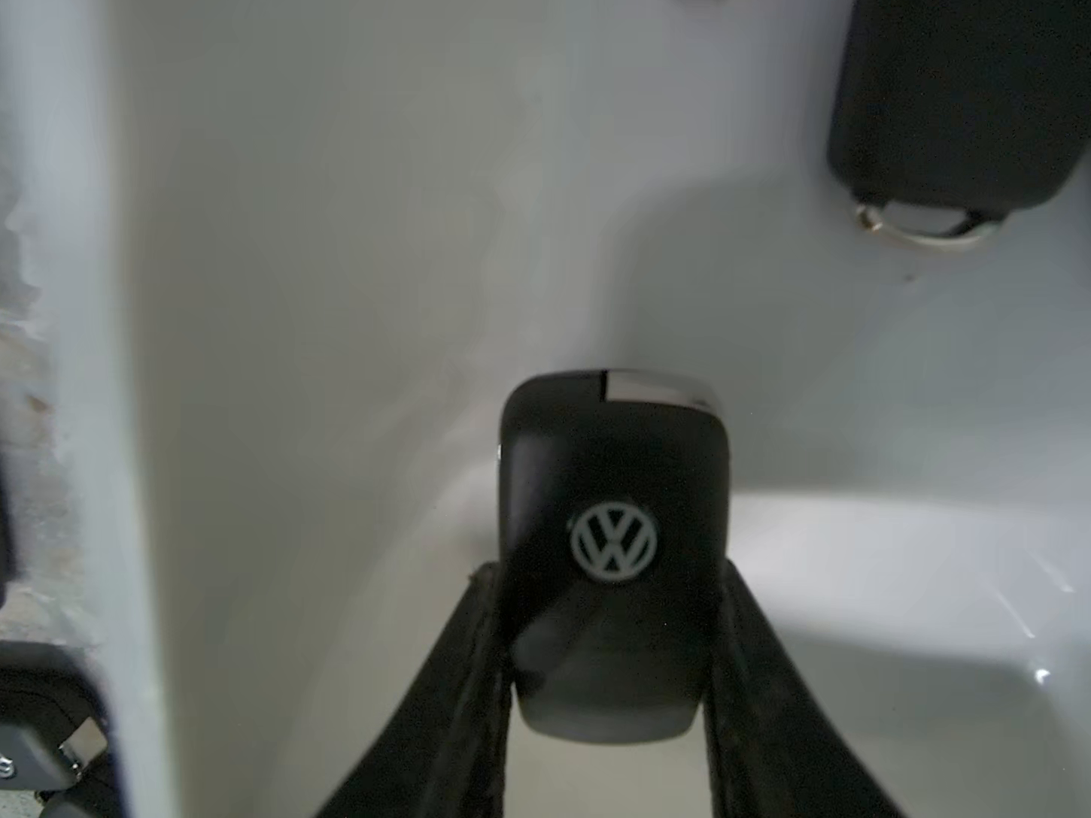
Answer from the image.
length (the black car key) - 59 millimeters
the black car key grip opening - 34 millimeters
